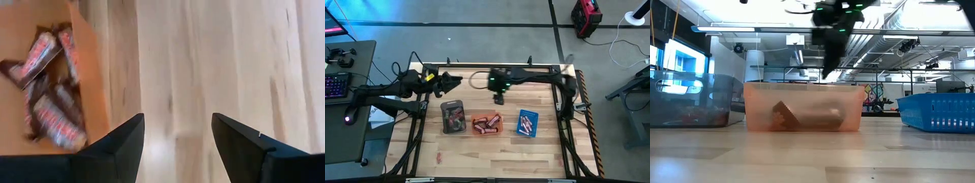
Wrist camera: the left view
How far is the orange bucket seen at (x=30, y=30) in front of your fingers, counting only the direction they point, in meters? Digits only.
0.135
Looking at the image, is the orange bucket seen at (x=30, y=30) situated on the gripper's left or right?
left
